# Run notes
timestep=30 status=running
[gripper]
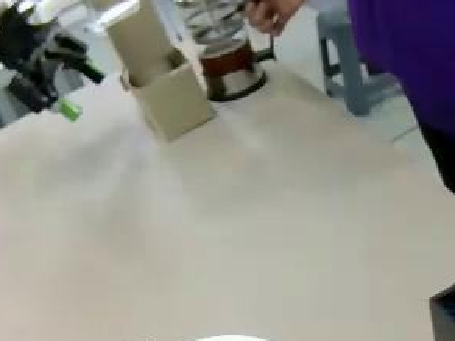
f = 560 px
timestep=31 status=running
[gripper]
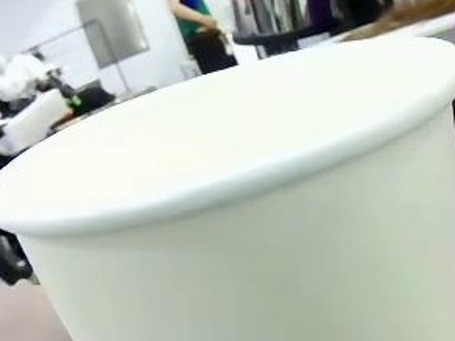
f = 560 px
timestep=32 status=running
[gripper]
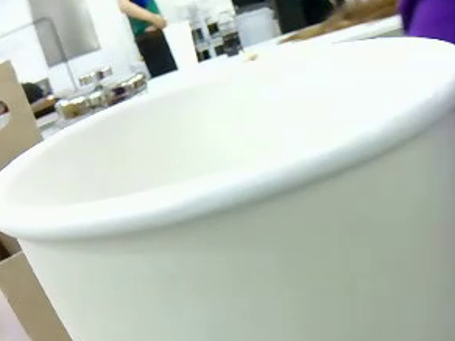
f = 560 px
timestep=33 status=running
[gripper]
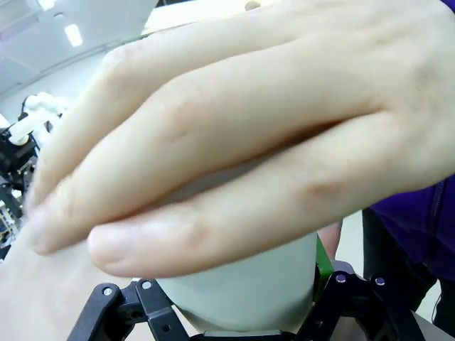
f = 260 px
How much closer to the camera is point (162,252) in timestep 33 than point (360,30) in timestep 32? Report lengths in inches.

65.2

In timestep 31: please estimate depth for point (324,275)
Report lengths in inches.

2.5

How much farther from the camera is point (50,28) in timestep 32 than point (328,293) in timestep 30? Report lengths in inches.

214.5

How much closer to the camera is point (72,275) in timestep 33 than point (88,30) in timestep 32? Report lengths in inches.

223.3

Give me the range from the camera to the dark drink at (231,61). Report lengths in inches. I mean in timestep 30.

32.8

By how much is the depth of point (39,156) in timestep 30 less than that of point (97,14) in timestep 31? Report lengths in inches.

204.1

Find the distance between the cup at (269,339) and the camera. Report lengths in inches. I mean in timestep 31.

2.6

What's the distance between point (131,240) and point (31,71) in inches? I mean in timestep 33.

239.8

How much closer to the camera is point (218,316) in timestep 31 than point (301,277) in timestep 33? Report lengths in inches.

0.9

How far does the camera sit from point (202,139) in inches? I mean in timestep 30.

30.8

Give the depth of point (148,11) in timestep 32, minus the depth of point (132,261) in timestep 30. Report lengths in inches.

137.4

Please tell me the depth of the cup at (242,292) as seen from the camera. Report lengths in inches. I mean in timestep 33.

3.2

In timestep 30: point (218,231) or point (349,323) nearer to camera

point (349,323)

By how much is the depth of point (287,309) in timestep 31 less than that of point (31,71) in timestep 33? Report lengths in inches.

154.5

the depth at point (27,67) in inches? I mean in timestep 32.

231.8

